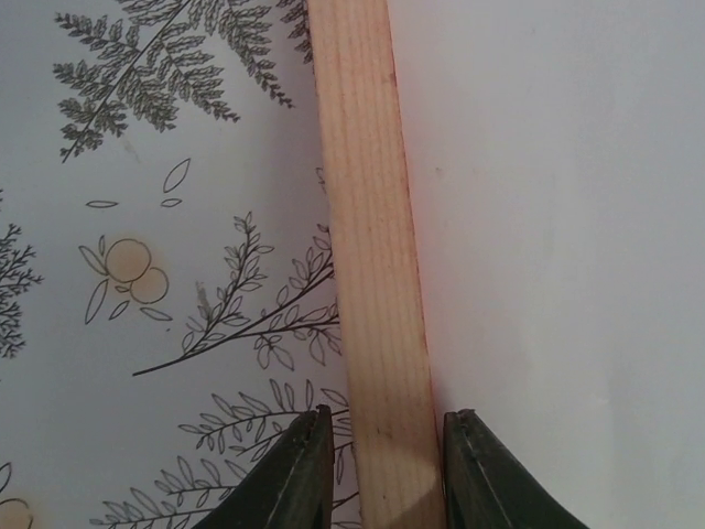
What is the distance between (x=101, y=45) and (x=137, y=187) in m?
0.03

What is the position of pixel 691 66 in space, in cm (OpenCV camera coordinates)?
(8.2, -4.8, 11.0)

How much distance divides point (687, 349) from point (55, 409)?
0.472 ft

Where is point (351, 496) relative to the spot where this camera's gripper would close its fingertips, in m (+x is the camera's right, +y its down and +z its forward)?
(-0.007, 0.017, 0.011)

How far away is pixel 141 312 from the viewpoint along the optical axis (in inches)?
4.27

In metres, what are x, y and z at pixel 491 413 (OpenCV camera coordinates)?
(0.032, 0.034, 0.106)

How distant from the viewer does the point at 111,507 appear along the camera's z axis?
0.11m

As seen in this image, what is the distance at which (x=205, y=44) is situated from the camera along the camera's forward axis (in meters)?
0.11

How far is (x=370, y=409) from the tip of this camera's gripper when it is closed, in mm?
16

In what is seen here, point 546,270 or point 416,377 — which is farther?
point 546,270

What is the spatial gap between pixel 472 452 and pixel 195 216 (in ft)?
0.25

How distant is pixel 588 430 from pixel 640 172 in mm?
61

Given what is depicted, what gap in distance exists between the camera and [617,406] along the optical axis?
10.6 centimetres

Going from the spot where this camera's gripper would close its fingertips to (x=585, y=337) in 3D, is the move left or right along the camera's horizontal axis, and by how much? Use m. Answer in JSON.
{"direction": "right", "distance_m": 0.047}

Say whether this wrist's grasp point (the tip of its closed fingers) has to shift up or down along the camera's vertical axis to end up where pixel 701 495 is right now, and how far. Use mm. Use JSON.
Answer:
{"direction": "down", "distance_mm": 19}

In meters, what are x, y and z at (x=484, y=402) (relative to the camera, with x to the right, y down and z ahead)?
(0.030, 0.031, 0.106)

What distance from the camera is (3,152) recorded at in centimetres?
11.1

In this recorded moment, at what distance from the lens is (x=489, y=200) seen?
0.356 ft

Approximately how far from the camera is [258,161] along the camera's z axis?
0.11m

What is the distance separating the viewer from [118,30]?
112 millimetres

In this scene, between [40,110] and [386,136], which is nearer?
[386,136]

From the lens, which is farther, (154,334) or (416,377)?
(154,334)

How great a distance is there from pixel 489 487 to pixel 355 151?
0.193 feet

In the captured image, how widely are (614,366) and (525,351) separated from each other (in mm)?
21

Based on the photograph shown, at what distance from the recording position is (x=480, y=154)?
4.30 inches
